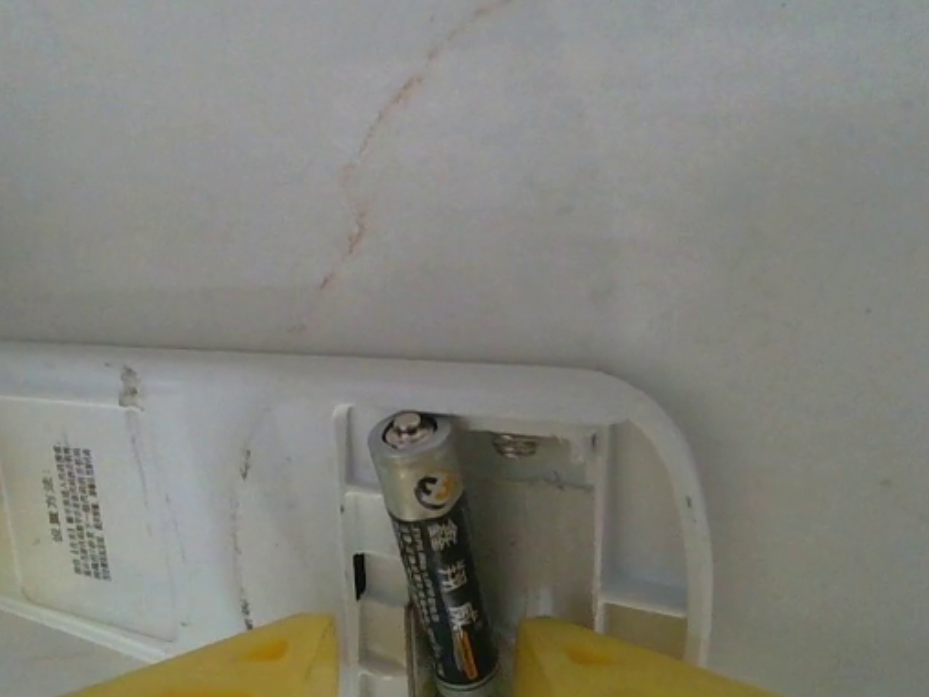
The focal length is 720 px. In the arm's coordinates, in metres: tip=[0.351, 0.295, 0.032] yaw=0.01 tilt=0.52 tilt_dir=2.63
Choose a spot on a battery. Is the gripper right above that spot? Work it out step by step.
Battery: at (414, 456)
Spot straight below the gripper: (427, 648)
Error right in the picture ≈ 0.001 m
Error up in the picture ≈ 0.028 m
Picture right, in the arm's axes = (cos(yaw), sin(yaw)) = (cos(0.01), sin(0.01)) = (1.000, 0.010)
Picture up, in the arm's axes = (-sin(yaw), cos(yaw)) = (-0.010, 1.000)
Move = error right · picture right + error up · picture up = 0.001 · (1.000, 0.010) + 0.028 · (-0.010, 1.000) = (0.001, 0.028) m
Target = tip + move = (0.351, 0.295) + (0.001, 0.028) = (0.352, 0.323) m
Length of the move = √(0.001² + 0.028²) = 0.028 m
Lined up (within 0.02 m)? 0.028 ≥ 0.02, so no
